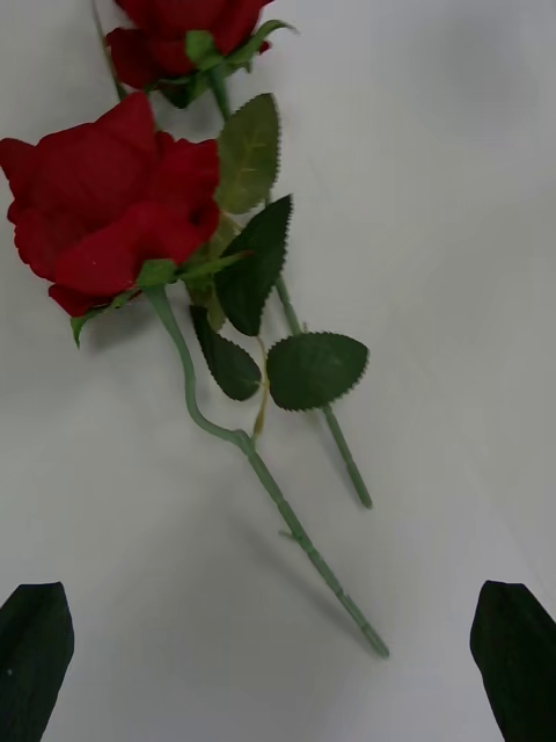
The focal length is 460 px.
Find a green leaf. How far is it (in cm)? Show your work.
Position in the image: (304, 372)
Endpoints: (268, 372), (364, 372)
Apparent size = 364 - 268 = 96 px
Real size ≈ 4.1 cm
Depth = focal length × real size / apparent size = 460 × 4.1 / 96 = 19.6 cm
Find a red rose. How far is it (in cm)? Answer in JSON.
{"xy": [87, 212], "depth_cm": 15.5}
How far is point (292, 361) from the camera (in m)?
0.192
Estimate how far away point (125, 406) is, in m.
0.213
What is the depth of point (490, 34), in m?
0.390
